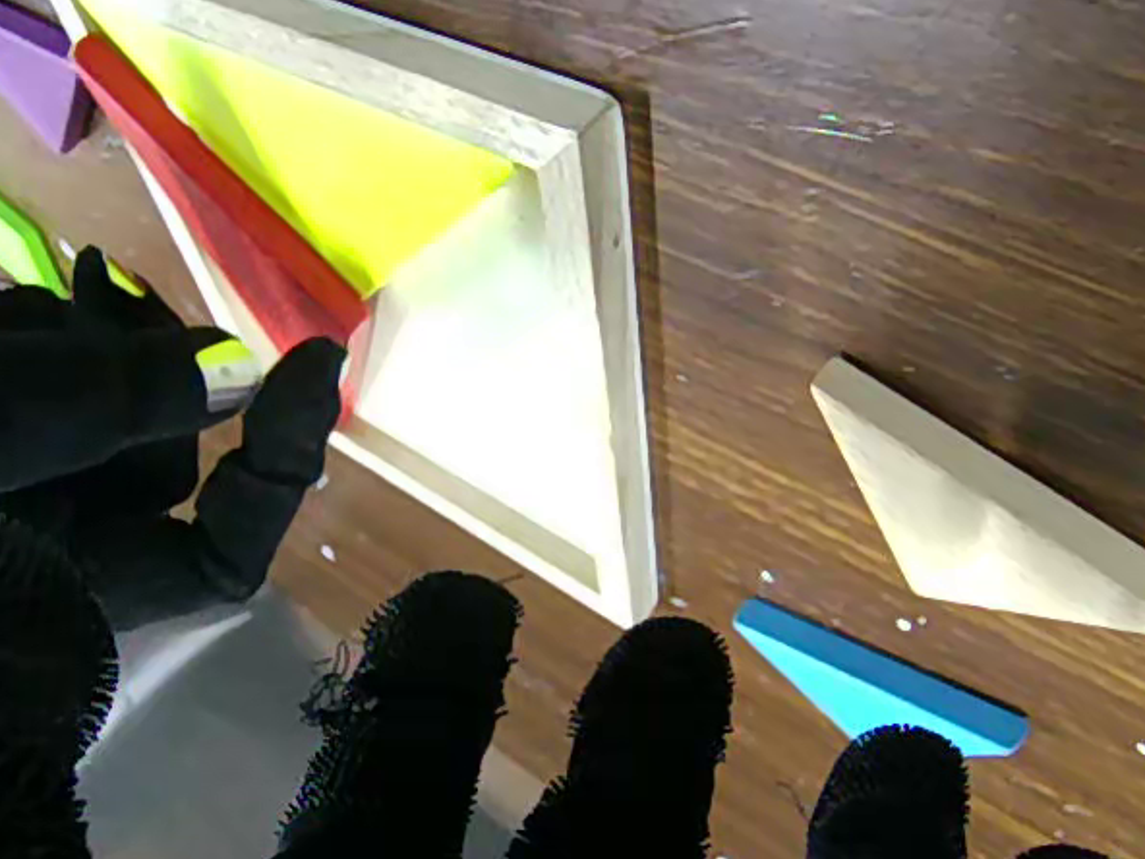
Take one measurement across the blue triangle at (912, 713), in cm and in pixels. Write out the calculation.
True size ~ 6.7 cm
Endpoints: (741, 638), (1008, 756)
Apparent size = sqrt((1008 - 741)**2 + (756 - 638)**2) = 292 px
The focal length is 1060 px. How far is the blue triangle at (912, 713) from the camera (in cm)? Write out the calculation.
Depth = focal length * true size / apparent size = 1060 * 6.7 / 292 = 24.3 cm
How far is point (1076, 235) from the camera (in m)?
0.134
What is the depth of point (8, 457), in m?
0.186
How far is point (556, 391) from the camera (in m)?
0.244
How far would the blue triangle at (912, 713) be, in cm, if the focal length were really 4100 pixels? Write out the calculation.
Depth = focal length * true size / apparent size = 4100 * 6.7 / 292 = 94.1 cm
